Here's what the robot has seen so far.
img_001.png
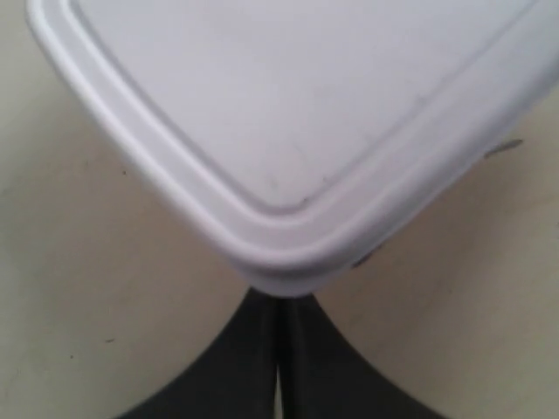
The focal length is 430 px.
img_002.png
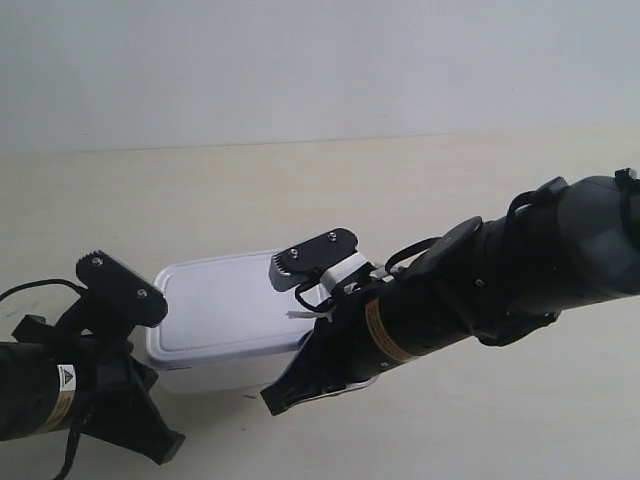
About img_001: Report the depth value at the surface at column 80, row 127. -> approximately 19.1 centimetres
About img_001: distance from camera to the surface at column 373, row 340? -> approximately 14.9 centimetres
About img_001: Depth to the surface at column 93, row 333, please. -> approximately 16.9 centimetres
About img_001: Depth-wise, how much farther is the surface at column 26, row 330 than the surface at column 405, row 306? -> approximately 2.6 centimetres
